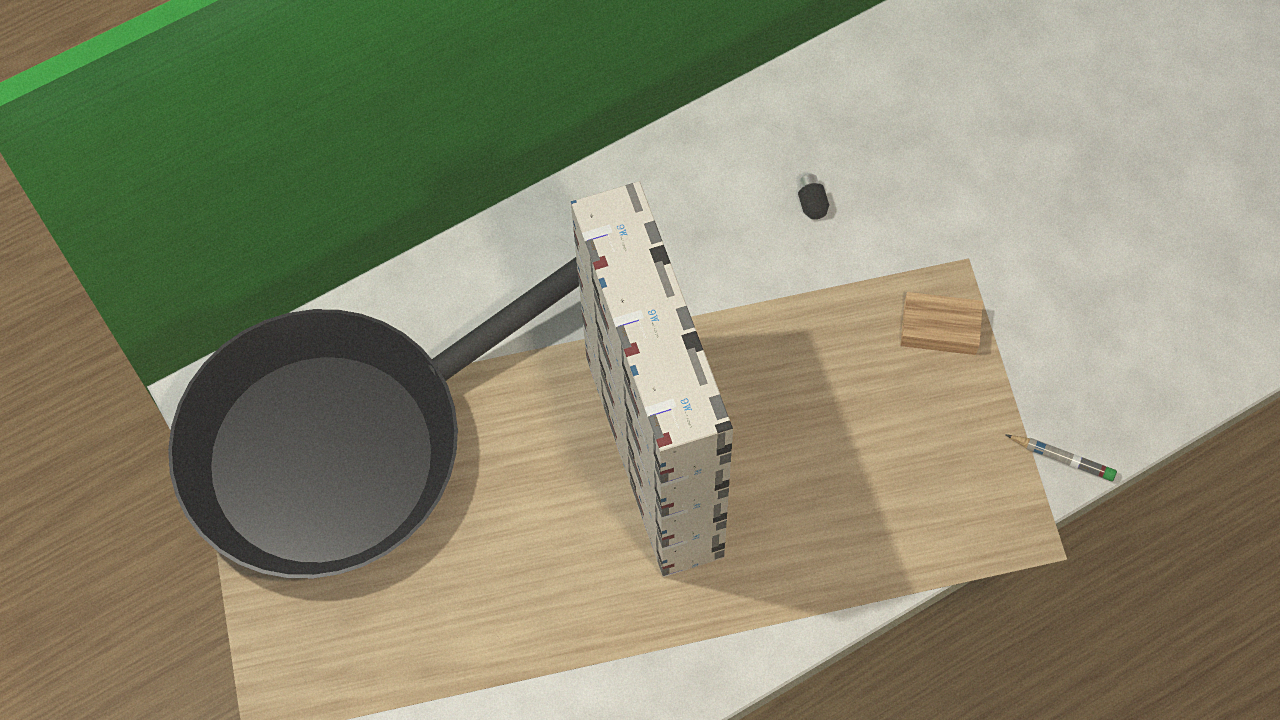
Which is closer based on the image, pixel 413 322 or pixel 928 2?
pixel 413 322

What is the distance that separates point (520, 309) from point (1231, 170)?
25.75 inches

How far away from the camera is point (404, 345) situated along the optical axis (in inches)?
66.90

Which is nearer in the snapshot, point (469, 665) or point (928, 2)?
point (469, 665)

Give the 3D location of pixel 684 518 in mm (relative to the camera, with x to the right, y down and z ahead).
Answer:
(34, 121, 1536)

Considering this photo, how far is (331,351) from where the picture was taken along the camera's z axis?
1730 mm

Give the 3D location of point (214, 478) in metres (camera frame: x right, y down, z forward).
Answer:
(-0.359, 0.100, 1.690)

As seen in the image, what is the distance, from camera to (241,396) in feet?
5.644

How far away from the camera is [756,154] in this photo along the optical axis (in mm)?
1814

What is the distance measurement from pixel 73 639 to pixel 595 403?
107.7cm

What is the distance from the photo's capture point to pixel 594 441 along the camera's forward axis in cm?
170.2

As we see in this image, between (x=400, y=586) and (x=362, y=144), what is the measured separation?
0.471 metres

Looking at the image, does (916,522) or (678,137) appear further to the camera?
(678,137)

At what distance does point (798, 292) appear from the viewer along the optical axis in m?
1.757

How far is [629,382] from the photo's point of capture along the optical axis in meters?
1.450

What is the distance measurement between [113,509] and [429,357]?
1032 millimetres

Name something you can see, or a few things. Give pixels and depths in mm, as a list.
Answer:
- pan (326, 435): 1704 mm
- block (941, 323): 1718 mm

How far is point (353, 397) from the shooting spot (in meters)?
1.718
